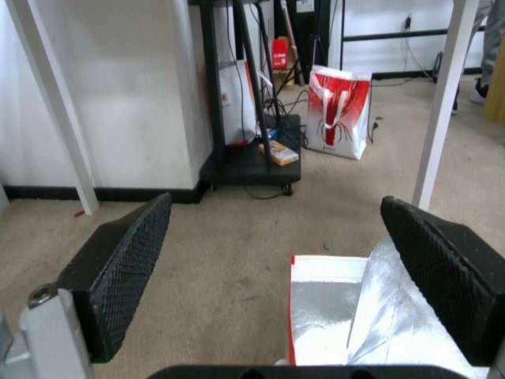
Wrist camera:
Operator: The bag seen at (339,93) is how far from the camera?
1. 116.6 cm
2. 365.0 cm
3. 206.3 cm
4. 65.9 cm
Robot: 1. 116.6 cm
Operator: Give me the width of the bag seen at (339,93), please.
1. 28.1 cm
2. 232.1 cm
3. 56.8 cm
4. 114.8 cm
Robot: 1. 28.1 cm
